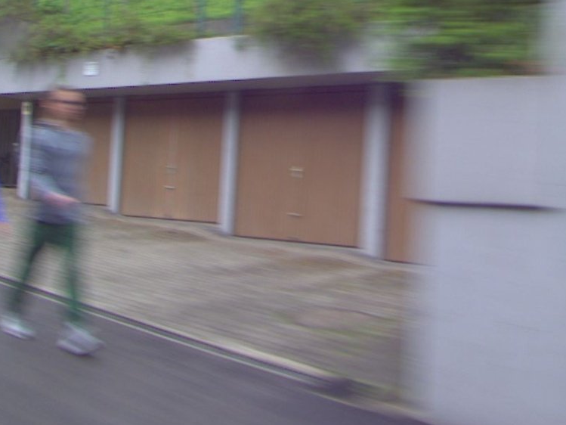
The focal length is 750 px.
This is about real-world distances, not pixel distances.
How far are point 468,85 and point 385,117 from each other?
7010mm

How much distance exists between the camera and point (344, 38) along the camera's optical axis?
10.6 meters

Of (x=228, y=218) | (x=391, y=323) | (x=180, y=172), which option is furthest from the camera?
(x=180, y=172)

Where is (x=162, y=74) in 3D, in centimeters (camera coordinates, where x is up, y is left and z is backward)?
(229, 205, -1315)

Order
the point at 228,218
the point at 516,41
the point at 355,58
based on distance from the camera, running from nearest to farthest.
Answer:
the point at 516,41 → the point at 355,58 → the point at 228,218

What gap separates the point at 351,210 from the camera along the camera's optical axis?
11.5 m

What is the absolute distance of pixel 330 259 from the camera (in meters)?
10.8

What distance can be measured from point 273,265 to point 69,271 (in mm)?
4646

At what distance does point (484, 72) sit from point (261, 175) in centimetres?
862

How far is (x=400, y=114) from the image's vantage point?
11007 millimetres

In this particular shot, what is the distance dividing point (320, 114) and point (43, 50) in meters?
6.21

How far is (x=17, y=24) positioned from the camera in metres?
15.7

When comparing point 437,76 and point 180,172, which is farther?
point 180,172

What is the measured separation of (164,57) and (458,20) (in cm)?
943

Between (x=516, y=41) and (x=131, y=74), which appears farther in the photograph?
(x=131, y=74)

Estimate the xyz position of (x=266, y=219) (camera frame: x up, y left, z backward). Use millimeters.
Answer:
(-116, 256, -12592)

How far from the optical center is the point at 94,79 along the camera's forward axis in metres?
14.3

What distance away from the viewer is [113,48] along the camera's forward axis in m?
13.8

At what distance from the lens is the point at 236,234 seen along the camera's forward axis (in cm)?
1298

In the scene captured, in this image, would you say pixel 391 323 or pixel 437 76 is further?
pixel 391 323

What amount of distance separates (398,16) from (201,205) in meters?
9.39

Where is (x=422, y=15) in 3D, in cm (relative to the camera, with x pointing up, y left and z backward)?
(112, -82, -433)

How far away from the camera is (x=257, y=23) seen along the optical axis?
11259mm
